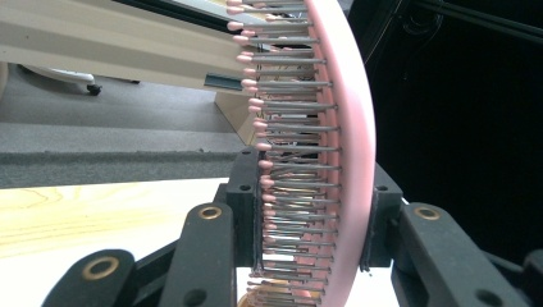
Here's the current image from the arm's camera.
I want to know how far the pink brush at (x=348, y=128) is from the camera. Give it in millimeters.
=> 74
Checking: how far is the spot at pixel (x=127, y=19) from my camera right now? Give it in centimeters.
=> 102.8
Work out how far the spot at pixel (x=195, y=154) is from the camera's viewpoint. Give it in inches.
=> 56.9
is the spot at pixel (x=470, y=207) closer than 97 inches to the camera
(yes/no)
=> yes
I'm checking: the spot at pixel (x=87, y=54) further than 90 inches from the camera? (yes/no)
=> no
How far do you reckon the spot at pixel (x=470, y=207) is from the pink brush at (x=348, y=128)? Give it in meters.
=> 1.285
